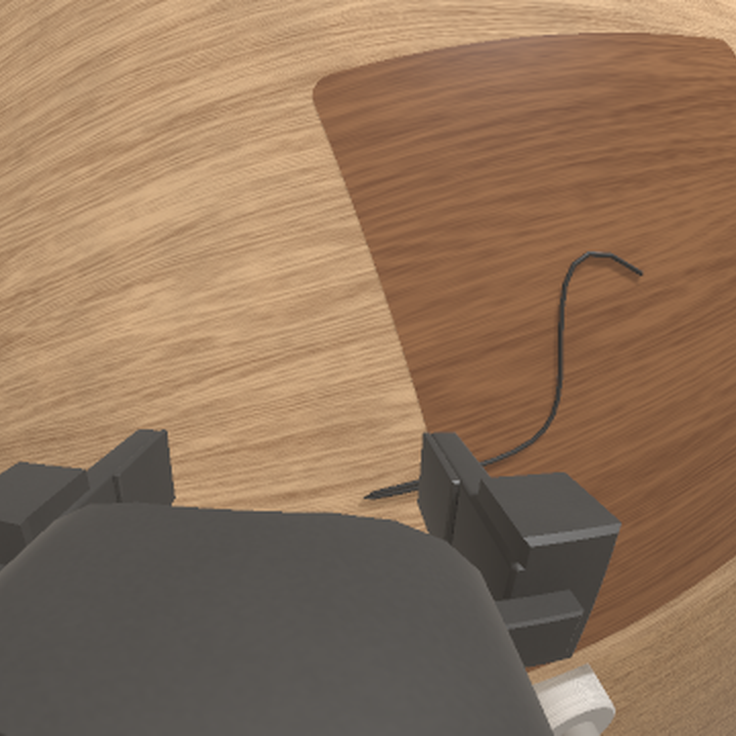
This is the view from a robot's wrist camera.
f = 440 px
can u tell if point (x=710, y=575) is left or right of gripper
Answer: right
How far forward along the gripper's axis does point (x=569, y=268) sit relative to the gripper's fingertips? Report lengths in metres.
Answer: 0.116
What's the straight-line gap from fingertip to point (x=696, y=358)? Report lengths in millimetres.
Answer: 281
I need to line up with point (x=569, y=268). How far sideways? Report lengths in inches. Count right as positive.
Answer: 5.6
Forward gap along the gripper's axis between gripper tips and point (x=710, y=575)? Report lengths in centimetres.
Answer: 11.4
